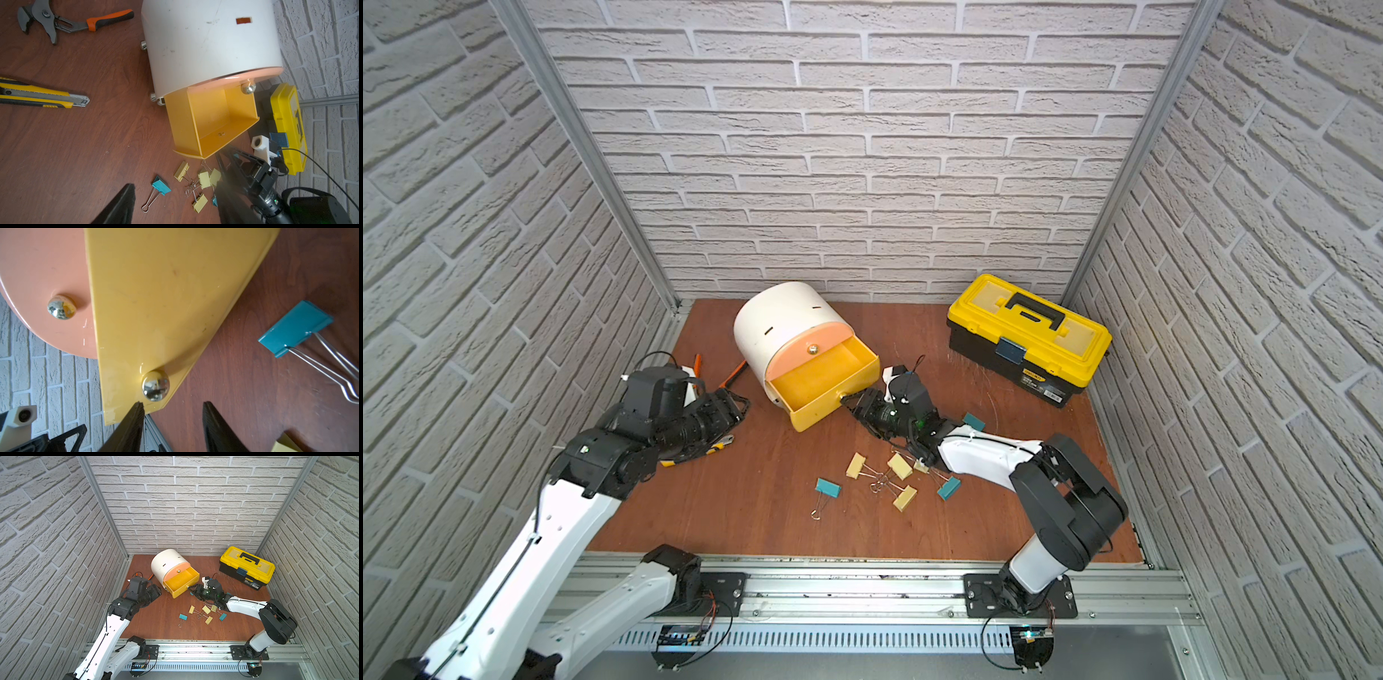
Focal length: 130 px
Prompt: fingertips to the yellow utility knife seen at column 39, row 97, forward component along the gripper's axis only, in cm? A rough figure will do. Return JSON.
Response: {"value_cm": 14}

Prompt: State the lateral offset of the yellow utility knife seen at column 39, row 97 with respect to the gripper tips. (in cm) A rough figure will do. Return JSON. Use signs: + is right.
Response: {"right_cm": -23}

